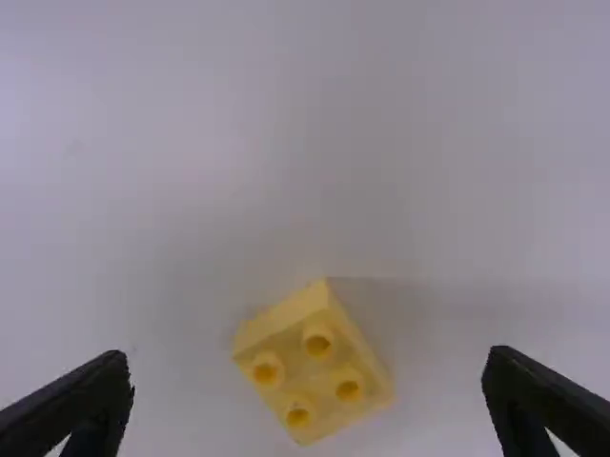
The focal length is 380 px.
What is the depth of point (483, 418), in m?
0.131
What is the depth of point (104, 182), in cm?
10.8
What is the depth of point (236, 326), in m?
0.121
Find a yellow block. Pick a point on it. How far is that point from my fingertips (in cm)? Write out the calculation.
Where the fingertips would meet: at (308, 369), depth ≈ 9.5 cm
Yellow block: at (319, 368), depth ≈ 10.0 cm
Ahead = object depth - fingertip depth = 10.0 - 9.5 = 0.5 cm
Right of the fingertips ≈ 0.3 cm
Down from the fingertips ≈ 0.2 cm
Total distance = sqrt(ahead^2 + right^2 + down^2) = sqrt(0.5^2 + 0.3^2 + 0.2^2) = 0.6 cm
